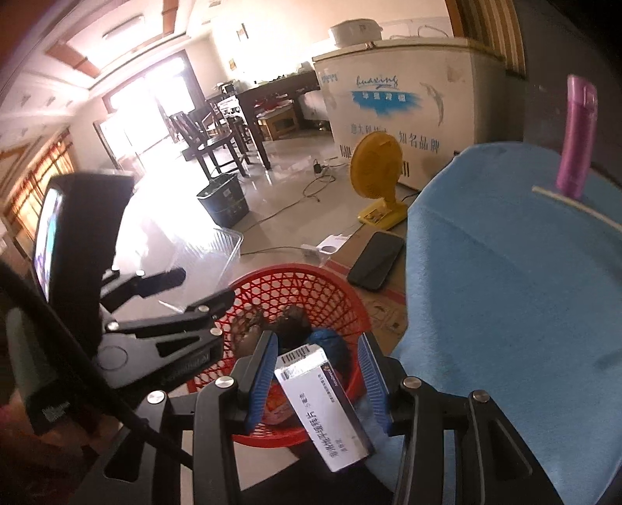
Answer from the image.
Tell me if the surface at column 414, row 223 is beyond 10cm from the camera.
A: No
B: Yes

B: Yes

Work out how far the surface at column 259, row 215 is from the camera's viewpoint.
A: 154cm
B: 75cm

A: 154cm

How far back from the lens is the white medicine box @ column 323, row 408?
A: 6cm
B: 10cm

B: 10cm

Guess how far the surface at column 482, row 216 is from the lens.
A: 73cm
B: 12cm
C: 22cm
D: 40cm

C: 22cm

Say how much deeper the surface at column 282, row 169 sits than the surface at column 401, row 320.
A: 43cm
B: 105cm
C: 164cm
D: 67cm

C: 164cm

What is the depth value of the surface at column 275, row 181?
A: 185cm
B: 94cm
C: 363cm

A: 185cm

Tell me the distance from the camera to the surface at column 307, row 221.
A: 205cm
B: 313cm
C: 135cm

C: 135cm

